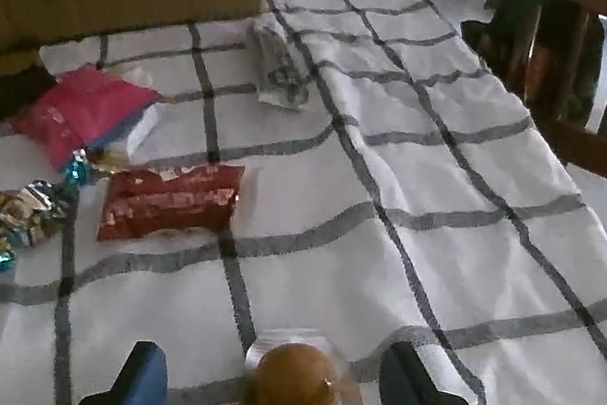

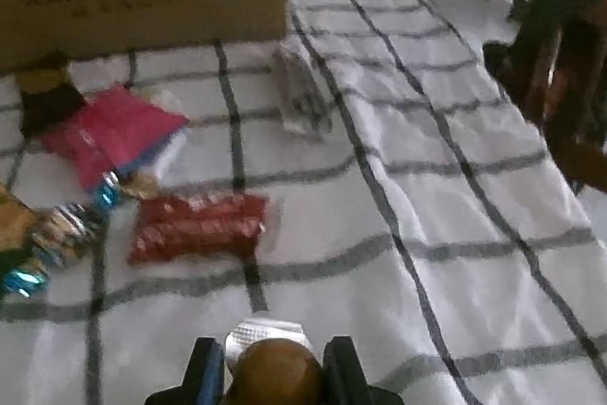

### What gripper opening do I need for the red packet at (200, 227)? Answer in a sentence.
Side to side, the width of the red packet at (200, 227) is about 0.022 m.

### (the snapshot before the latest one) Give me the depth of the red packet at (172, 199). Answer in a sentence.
Seen from the camera, the red packet at (172, 199) lies at a depth of 0.164 m.

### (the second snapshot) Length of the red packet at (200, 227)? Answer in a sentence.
End to end, the red packet at (200, 227) spans about 0.049 m.

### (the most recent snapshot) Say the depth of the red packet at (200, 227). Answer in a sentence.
Relative to the camera, the red packet at (200, 227) sits at a depth of 0.174 m.

